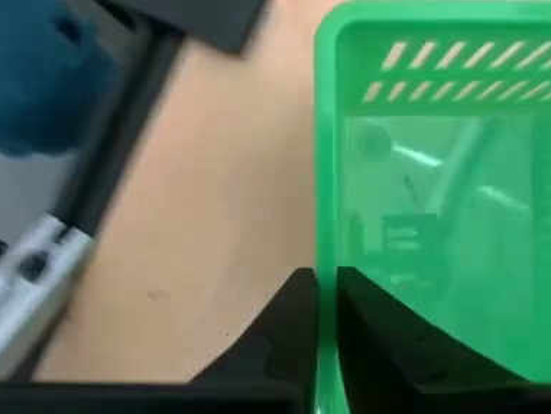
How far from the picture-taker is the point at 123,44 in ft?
0.564

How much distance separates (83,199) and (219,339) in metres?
0.069

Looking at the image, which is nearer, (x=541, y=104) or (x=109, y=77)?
(x=541, y=104)

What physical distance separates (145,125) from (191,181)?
2.6 cm

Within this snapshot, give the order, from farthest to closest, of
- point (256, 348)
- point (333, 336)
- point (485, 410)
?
point (333, 336) > point (256, 348) > point (485, 410)

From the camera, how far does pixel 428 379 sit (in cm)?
6.0

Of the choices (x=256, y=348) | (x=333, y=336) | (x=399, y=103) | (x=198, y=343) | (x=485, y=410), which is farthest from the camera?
(x=198, y=343)

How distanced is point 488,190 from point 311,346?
116mm

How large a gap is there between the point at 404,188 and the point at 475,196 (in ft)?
0.080

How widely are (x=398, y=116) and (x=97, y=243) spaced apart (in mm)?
115

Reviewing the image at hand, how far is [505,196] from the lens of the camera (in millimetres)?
160

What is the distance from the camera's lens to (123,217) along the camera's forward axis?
16.9cm

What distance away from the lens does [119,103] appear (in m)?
0.165

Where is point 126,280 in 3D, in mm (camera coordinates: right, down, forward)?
(-54, 26, 170)

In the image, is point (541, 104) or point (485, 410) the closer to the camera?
point (485, 410)

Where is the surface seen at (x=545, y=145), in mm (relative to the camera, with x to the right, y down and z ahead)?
(91, -21, 157)

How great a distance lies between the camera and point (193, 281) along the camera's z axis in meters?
0.169

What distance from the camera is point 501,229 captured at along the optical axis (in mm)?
161

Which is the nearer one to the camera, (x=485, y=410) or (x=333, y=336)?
(x=485, y=410)

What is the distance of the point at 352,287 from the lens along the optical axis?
93 millimetres

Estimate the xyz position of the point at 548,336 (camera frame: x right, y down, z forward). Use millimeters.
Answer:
(94, 44, 161)

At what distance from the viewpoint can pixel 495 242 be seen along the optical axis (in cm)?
16.1

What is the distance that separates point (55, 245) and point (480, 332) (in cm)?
15.0
